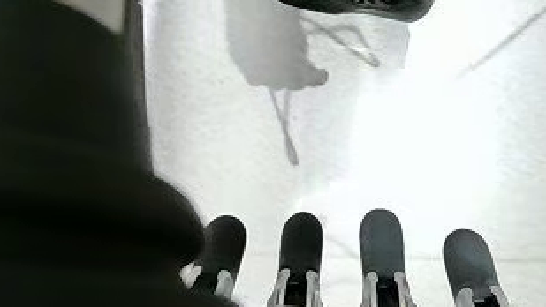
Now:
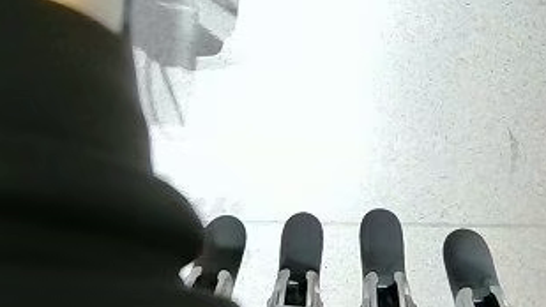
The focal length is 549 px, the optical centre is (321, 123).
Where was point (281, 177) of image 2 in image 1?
[463, 210]
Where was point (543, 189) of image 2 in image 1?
out of view
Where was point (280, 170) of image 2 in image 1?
[460, 203]
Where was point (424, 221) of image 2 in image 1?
out of view
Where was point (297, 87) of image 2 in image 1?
[476, 119]
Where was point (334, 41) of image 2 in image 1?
[514, 70]
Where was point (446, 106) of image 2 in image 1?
out of view
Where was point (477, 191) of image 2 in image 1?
out of view
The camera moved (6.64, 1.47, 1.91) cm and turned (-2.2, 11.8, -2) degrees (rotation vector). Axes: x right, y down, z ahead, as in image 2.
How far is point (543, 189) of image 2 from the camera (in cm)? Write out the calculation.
In image 1: out of view, so can't triangulate
Depth by eye: about 66.5 cm
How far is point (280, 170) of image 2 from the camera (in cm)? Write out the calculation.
In image 1: (460, 203)
Lens distortion: small
Corrected for the turn = (460, 203) rotated by (2.2, -11.8, 2) degrees = (341, 182)
Shift in x = 341 - 280 = 61 px
Pixels from centre = 341 - 321 = 20 px
Depth = (focal length * move right - pixels from centre * move ahead) / shift = (549 * 6.64 - 20 * 1.91) / 61 = (3645.36 - 38.2) / 61 = 3607.16 / 61 = 59.1 cm
